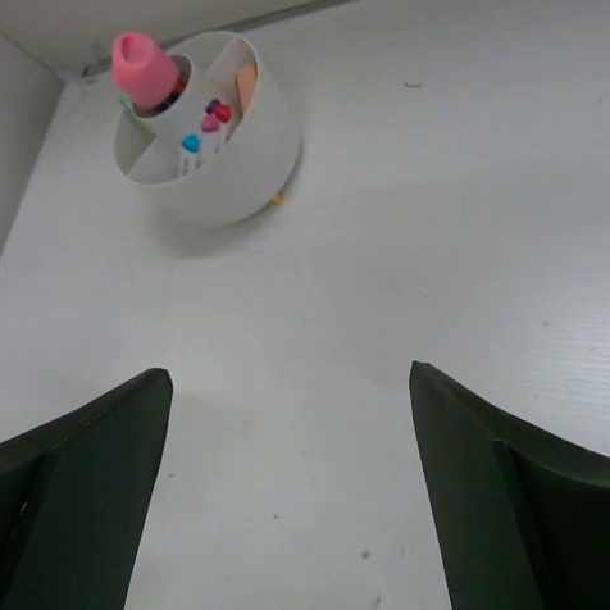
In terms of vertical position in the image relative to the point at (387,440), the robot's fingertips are further up.
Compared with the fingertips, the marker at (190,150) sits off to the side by 0.076m to the left.
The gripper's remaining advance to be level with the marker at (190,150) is 0.234m.
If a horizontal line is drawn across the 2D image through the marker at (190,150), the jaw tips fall below it.
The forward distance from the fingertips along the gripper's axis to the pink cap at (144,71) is 0.279m.
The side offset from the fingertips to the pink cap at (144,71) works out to 0.109m to the left.
